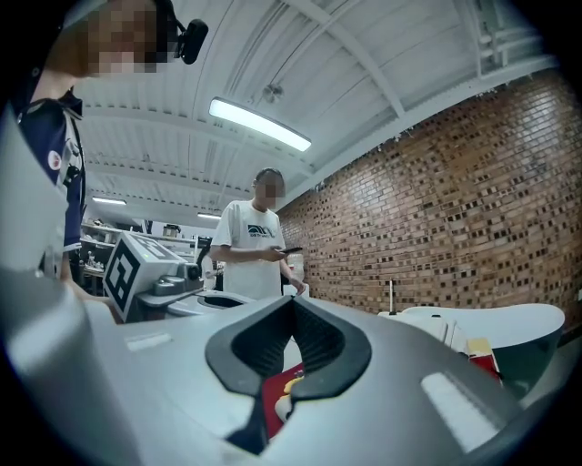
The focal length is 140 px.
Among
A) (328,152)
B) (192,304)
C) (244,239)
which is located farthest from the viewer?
(328,152)

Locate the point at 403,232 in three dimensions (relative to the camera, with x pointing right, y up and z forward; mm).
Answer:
(1064, -29, 1132)

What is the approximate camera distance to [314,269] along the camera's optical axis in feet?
6.833

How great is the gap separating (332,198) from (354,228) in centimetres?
58.0

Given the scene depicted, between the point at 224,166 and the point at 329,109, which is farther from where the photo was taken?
the point at 224,166

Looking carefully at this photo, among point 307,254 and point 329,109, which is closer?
point 329,109

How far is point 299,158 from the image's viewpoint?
223.1 cm

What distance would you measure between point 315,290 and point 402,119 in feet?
8.541

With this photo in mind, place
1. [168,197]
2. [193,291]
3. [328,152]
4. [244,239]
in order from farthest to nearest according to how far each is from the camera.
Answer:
[168,197] → [328,152] → [244,239] → [193,291]

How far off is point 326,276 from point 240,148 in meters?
2.184

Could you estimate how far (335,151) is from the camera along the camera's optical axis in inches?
80.90

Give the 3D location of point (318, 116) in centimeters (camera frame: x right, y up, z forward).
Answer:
(31.4, 145.6, 146.2)

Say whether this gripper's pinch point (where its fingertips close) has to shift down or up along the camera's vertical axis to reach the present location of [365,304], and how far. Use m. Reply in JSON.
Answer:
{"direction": "down", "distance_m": 0.795}

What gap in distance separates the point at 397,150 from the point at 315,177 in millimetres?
1359

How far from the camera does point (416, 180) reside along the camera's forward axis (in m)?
1.035

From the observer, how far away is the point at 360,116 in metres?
1.397

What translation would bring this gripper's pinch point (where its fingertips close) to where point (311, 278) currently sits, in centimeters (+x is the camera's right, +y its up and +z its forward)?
(27.9, -73.3, 199.3)

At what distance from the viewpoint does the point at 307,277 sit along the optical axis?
217.9 centimetres

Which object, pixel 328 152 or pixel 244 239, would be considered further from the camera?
pixel 328 152

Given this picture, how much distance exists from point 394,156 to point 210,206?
14.836ft

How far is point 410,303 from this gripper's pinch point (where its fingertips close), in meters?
1.534

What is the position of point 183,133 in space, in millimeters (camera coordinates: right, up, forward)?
(-1634, 1416, 1427)

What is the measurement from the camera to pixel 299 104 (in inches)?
50.91

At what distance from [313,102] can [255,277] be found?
190.3cm

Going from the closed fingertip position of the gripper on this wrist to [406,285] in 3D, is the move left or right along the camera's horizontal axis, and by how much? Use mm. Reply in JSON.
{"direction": "right", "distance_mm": 1074}

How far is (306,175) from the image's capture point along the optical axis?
7.859ft

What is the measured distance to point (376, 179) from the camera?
4.617ft
